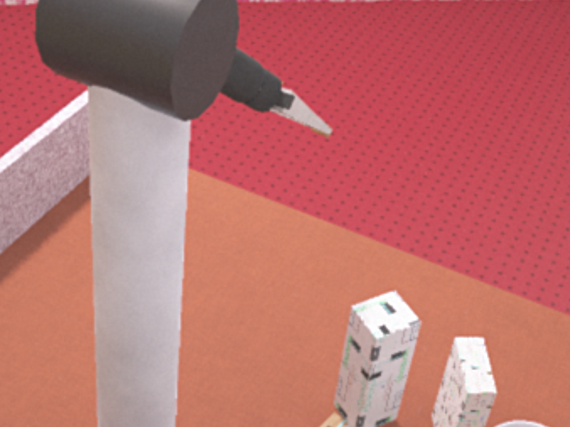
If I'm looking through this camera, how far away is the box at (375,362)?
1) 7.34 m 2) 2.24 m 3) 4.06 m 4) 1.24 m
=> 4
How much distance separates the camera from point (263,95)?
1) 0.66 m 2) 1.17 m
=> 2
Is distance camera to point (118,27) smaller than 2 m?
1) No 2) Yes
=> 2
